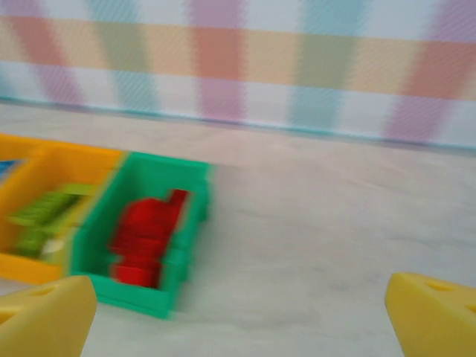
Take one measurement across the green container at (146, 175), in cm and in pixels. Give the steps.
Actual span ≈ 18.1 cm
Opposite edges: (115, 305), (162, 157)
Span in pixels = √((162 - 115)² + (305 - 157)²) = 155 px
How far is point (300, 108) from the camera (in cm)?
53.6
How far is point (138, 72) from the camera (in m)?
0.549
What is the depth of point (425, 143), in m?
0.537
